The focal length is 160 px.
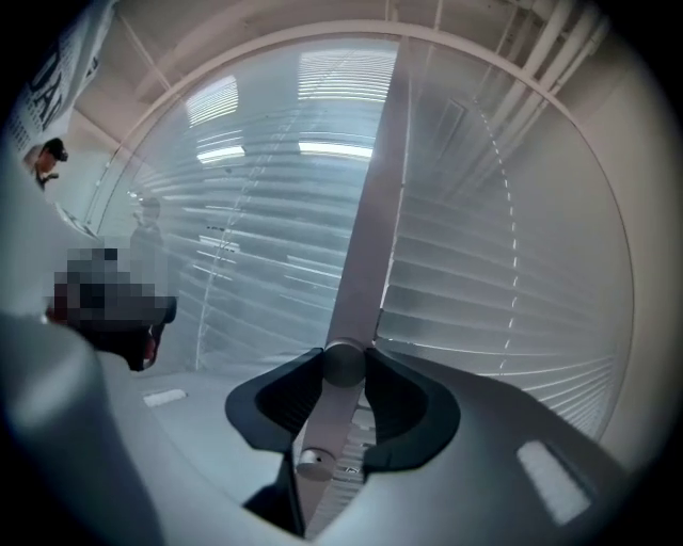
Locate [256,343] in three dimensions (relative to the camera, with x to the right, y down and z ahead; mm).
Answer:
(-101, 88, 169)

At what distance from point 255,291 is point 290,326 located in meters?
0.061

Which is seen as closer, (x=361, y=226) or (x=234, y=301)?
(x=361, y=226)

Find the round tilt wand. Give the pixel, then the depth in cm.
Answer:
(344, 363), 9.8 cm

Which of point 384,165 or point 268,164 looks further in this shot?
point 268,164

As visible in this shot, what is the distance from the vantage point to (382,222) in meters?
0.115

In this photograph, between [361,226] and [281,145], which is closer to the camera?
[361,226]

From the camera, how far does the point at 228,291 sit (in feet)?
0.597

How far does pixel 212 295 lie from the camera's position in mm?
183

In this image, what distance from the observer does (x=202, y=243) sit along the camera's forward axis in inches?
7.85

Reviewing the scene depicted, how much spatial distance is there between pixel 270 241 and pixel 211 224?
117mm

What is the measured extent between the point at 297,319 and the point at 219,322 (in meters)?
0.112

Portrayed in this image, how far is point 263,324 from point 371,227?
159 millimetres

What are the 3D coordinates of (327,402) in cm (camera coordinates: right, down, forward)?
(-1.1, 9.6, 9.7)

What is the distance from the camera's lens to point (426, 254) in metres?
0.163

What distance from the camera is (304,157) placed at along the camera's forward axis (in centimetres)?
21.0

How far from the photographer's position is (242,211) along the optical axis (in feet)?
0.659

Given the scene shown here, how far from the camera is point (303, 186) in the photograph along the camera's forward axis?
20.0 cm
